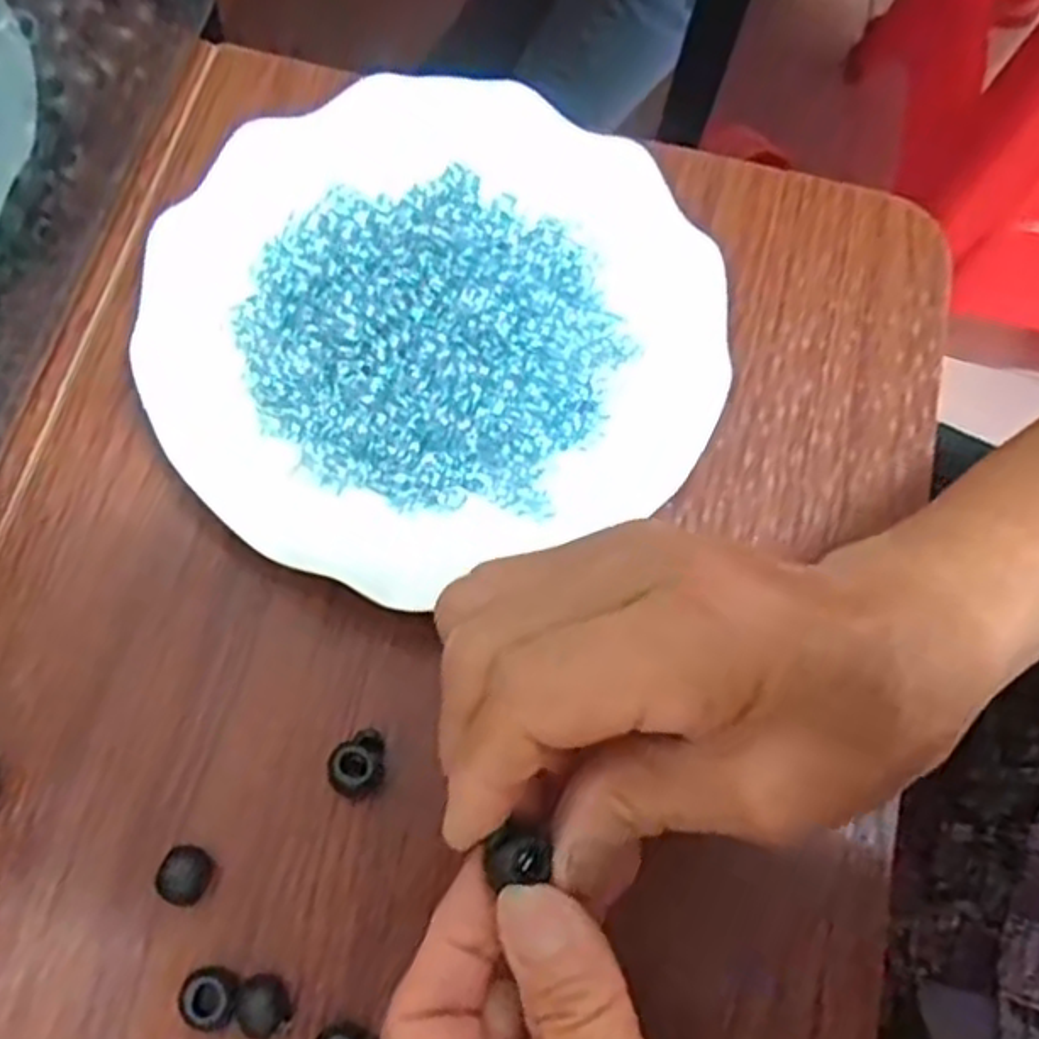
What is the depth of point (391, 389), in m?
0.306
